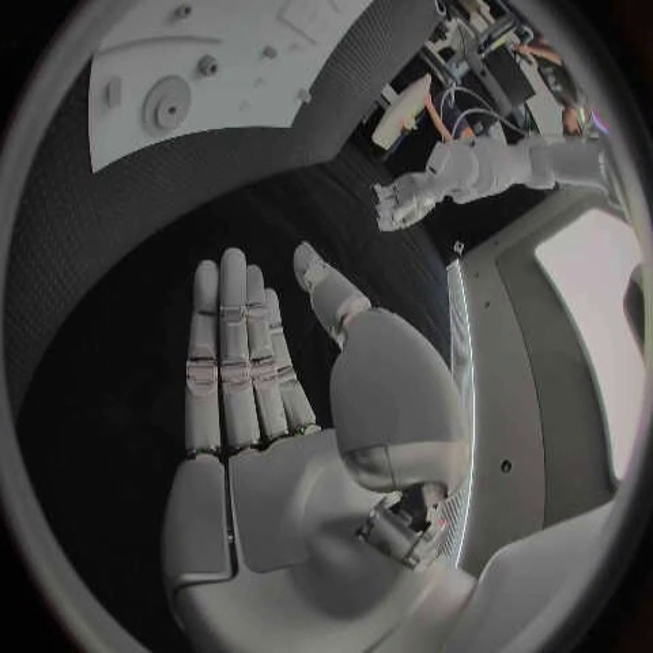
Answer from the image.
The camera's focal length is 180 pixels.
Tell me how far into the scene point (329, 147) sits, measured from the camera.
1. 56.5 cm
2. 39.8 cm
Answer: 1
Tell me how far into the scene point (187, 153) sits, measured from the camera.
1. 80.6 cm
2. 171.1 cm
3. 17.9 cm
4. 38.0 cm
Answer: 3
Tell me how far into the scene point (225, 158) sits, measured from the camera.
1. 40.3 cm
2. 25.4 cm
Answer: 2
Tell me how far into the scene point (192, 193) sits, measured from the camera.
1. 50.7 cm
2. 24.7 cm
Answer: 2
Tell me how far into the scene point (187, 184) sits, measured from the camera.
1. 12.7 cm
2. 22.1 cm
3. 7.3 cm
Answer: 2
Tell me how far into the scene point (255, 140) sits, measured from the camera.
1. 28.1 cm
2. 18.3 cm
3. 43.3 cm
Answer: 1
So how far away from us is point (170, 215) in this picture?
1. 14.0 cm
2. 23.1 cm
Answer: 2
